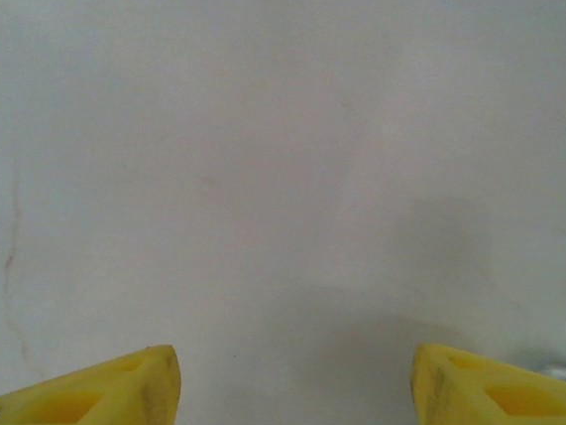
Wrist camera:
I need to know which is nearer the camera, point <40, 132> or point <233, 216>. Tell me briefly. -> Point <233, 216> is nearer the lens.
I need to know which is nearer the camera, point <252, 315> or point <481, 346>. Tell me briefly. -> Point <481, 346> is nearer the lens.
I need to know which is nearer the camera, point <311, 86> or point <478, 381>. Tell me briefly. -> Point <478, 381> is nearer the lens.
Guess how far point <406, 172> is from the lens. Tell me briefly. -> I'd say 117 millimeters.
